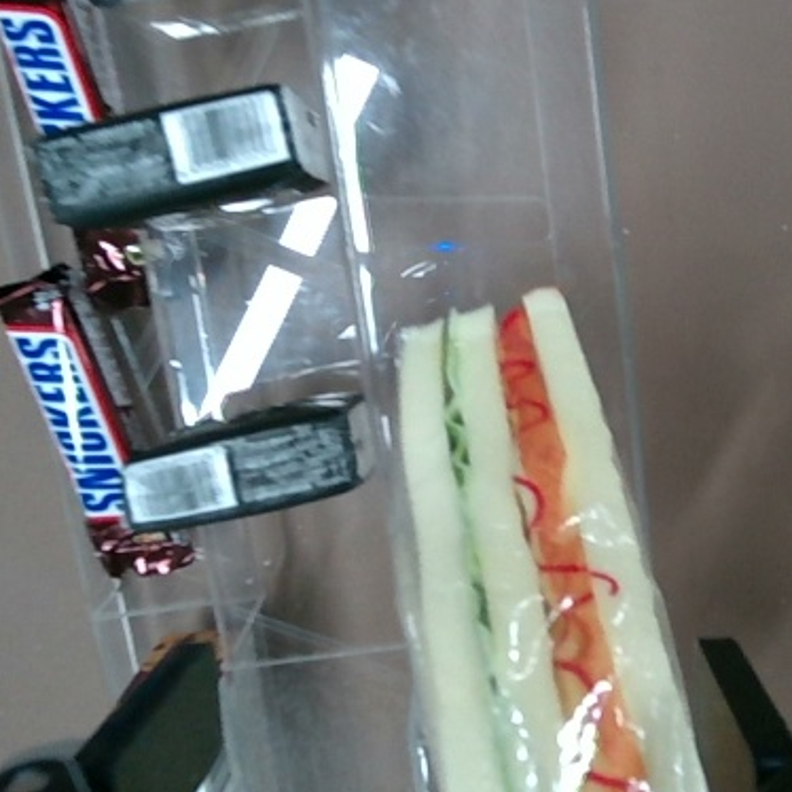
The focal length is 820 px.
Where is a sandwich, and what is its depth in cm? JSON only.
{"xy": [560, 735], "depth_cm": 16.2}
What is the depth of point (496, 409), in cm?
21.0
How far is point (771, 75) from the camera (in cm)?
36.8
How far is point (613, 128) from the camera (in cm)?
37.0
